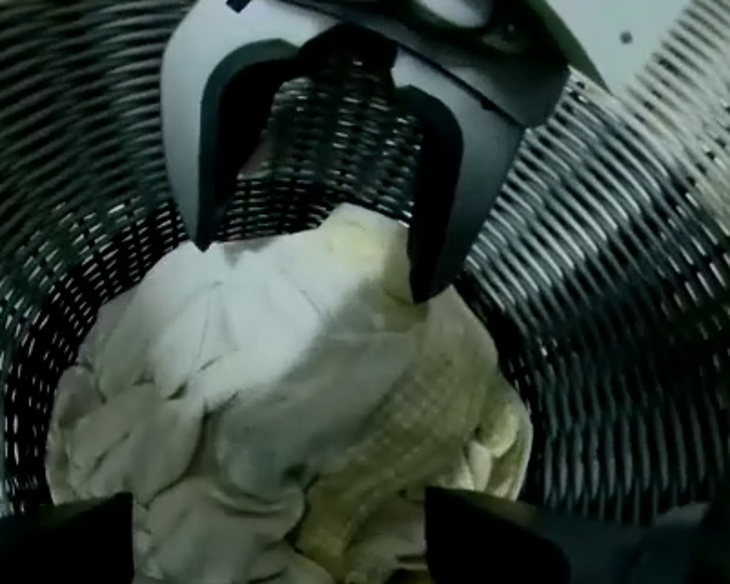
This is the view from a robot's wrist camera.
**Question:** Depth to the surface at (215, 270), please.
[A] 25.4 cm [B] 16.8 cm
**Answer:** B

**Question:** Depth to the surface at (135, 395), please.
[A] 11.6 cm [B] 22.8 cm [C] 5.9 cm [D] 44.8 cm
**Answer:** A

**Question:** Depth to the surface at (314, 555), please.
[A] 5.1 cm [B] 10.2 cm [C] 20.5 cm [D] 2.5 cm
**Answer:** B

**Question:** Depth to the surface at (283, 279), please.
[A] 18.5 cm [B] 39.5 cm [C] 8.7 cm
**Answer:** A

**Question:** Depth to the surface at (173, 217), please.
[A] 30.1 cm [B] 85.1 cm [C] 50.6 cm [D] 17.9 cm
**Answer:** D

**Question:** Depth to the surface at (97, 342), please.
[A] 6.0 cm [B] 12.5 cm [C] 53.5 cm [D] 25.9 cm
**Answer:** B

